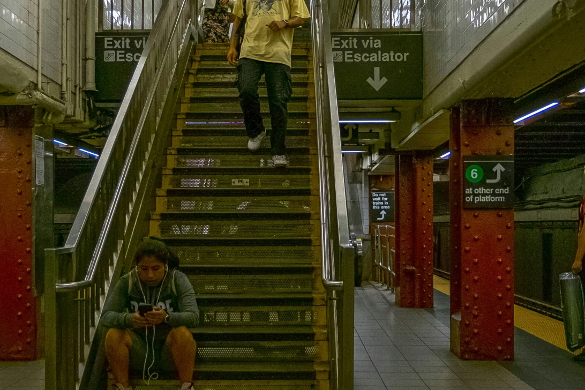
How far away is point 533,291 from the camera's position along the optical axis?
13.9m

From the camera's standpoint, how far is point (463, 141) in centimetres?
875

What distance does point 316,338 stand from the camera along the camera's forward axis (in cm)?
599

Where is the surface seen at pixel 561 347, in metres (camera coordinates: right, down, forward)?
(2.77, 1.57, 9.65)

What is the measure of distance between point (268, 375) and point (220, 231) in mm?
1524

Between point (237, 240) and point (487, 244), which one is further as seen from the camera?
point (487, 244)

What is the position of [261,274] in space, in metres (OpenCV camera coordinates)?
(-0.24, 0.58, 6.57)

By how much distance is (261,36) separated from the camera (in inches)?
295

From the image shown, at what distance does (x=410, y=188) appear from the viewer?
13.9 meters

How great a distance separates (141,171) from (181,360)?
211 centimetres

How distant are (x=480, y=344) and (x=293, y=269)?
2938mm

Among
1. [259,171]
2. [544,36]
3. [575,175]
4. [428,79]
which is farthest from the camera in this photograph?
[575,175]

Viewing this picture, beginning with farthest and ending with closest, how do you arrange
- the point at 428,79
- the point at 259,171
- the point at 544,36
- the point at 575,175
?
the point at 575,175
the point at 428,79
the point at 259,171
the point at 544,36

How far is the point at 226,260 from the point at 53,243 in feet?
7.88

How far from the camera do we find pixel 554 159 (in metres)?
16.6

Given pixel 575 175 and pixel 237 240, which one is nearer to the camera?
pixel 237 240

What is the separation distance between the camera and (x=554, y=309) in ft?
41.9

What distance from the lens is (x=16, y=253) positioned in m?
8.14

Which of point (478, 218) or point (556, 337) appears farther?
point (556, 337)

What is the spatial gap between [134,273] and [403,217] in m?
8.77

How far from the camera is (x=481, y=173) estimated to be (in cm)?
865

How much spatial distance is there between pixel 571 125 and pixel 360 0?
27.6ft

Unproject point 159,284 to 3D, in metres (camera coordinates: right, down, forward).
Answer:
(-0.82, 0.55, 5.36)
